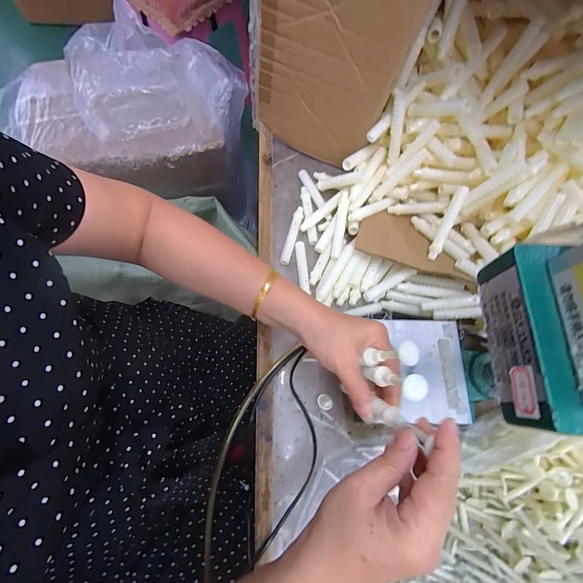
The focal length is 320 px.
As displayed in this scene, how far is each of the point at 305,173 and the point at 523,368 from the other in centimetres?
42.2

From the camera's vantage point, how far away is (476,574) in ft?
1.050

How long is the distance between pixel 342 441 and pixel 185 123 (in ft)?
2.560

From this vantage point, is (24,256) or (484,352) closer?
(24,256)

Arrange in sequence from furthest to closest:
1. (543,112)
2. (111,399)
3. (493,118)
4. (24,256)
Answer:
(493,118)
(543,112)
(111,399)
(24,256)

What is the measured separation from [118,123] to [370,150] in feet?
2.063

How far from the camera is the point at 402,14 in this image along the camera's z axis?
1.044 ft

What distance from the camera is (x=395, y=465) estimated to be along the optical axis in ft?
0.707

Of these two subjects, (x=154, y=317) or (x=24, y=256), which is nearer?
(x=24, y=256)

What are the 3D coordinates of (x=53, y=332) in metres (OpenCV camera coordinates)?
(-0.141, 0.025, 0.181)

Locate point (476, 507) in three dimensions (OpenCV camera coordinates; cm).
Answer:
(20.7, 24.3, 35.0)

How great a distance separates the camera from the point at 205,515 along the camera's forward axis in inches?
15.85

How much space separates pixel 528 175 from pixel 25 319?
49.8 cm

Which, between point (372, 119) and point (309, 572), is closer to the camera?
point (309, 572)

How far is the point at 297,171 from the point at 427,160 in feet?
0.619

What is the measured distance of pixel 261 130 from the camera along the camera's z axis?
19.77 inches

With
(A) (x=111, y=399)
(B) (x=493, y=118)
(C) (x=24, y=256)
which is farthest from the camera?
(B) (x=493, y=118)

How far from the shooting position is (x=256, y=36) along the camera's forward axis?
382 mm

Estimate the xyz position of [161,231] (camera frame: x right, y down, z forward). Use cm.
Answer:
(-13.2, -6.0, 31.8)

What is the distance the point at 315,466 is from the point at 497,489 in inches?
7.90

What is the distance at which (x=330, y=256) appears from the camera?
0.456 metres

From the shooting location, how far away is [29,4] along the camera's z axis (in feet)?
4.681

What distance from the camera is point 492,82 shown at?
0.406 metres
